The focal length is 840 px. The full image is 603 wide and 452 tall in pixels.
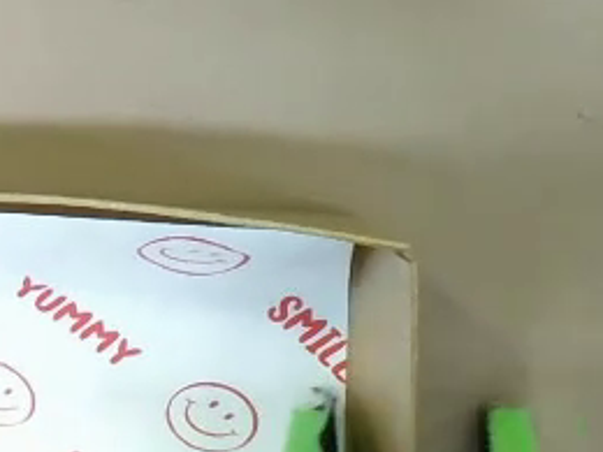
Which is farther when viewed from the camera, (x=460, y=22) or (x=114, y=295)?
(x=114, y=295)

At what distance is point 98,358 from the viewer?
158mm

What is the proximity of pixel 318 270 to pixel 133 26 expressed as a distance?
0.168 ft

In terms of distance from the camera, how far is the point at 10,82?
0.461ft

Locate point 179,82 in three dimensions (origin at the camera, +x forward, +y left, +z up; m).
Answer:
(0.137, 0.020, 0.024)

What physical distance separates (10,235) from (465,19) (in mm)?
82

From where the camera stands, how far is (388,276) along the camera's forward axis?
0.449 feet

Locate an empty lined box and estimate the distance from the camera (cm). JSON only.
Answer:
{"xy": [1, 378], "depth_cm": 16.1}

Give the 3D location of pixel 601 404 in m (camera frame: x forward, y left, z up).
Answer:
(0.150, -0.057, -0.034)

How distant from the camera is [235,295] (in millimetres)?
148

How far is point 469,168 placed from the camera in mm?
136

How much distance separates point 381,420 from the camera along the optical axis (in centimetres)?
14.5

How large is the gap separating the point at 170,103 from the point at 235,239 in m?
0.025

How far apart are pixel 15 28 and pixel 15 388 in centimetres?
7.2

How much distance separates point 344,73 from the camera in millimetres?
132

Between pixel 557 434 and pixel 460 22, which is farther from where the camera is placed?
pixel 557 434

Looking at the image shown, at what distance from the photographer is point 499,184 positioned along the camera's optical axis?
13.6cm
